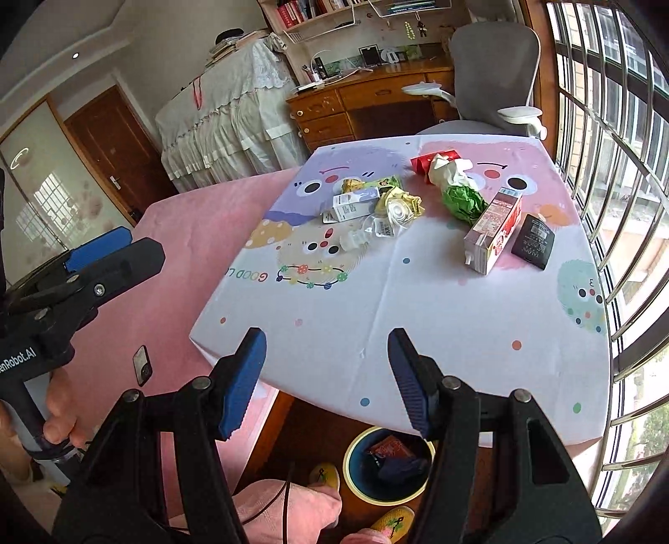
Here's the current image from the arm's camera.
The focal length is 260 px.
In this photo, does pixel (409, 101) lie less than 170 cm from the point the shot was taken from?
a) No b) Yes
b

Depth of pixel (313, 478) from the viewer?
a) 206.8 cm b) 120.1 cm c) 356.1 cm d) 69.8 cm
d

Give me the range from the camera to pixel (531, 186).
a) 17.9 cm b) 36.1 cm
b

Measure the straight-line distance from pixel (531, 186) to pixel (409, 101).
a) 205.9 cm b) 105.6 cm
b

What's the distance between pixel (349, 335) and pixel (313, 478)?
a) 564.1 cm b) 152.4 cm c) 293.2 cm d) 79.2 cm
d

